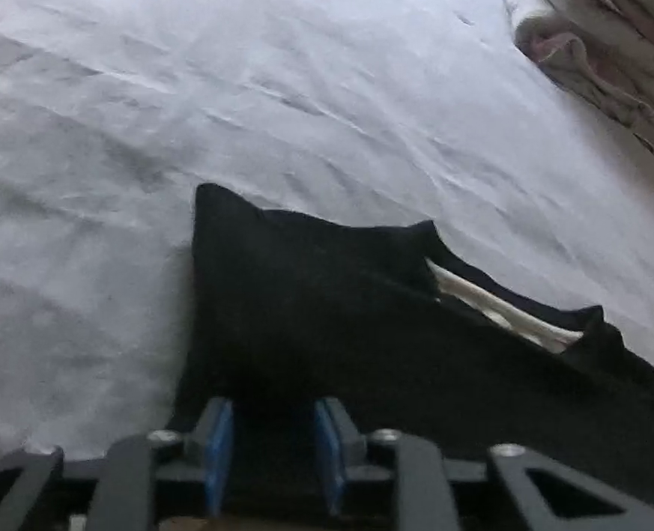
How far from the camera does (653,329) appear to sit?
0.43 metres

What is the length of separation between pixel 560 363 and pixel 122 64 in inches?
12.82

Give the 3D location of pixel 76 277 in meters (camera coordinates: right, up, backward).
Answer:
(-0.102, -0.005, -0.213)

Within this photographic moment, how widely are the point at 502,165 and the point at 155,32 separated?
0.32m

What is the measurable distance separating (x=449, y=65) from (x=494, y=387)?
46.6cm

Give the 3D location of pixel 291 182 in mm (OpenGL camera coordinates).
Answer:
(-20, 48, -323)

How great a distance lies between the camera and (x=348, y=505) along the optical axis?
0.10 metres

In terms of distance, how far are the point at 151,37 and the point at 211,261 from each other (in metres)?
0.23

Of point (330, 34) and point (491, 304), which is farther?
point (330, 34)

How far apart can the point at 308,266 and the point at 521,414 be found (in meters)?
0.13

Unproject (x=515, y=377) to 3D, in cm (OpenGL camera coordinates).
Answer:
(10.0, -5.8, -28.0)

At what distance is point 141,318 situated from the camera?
216 millimetres

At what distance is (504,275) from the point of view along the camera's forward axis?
366mm

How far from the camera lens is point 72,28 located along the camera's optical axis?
0.33 meters

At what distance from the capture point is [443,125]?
0.49m

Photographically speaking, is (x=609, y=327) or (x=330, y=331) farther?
(x=609, y=327)

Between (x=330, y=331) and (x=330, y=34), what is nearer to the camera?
(x=330, y=331)

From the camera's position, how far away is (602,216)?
0.54 meters

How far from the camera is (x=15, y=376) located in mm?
173

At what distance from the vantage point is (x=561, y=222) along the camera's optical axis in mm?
472

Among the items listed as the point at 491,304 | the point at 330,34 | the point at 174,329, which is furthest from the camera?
the point at 330,34

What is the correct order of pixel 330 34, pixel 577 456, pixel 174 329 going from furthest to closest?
pixel 330 34
pixel 577 456
pixel 174 329

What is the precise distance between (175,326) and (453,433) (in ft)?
0.42
